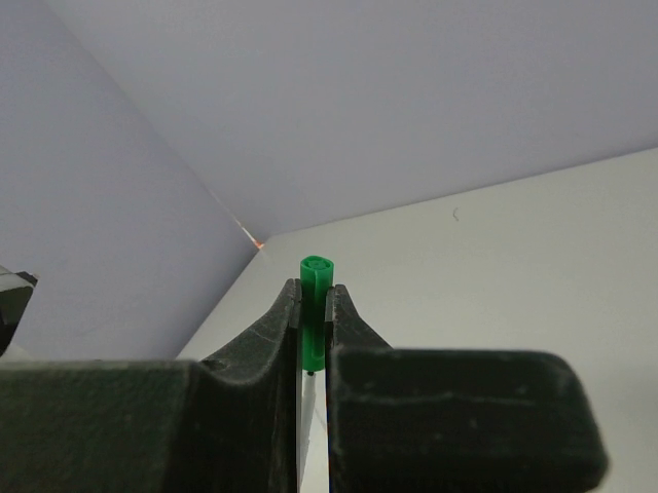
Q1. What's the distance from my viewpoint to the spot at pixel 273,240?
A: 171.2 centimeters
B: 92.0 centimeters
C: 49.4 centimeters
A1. B

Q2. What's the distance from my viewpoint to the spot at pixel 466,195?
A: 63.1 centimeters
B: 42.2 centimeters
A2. A

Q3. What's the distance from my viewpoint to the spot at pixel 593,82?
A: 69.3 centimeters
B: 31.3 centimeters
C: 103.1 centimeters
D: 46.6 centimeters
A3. D

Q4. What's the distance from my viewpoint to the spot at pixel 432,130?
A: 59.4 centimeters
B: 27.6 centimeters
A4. A

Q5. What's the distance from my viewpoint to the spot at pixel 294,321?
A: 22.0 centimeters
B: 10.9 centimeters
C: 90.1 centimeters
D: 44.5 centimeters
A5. B

